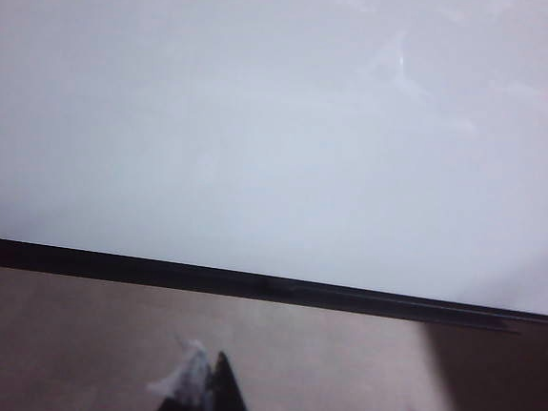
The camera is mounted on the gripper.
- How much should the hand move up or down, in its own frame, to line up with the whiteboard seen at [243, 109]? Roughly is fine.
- 0.04 m down.
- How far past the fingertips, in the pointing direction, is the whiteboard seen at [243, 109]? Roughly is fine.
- 0.32 m.
